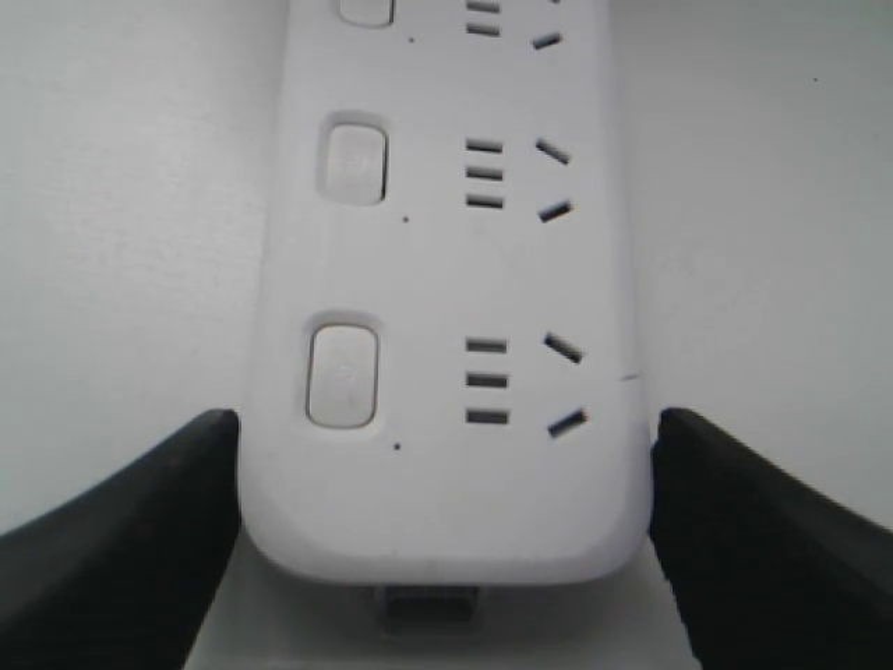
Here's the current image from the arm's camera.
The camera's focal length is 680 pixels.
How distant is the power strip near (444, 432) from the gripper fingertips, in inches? 0.5 inches.
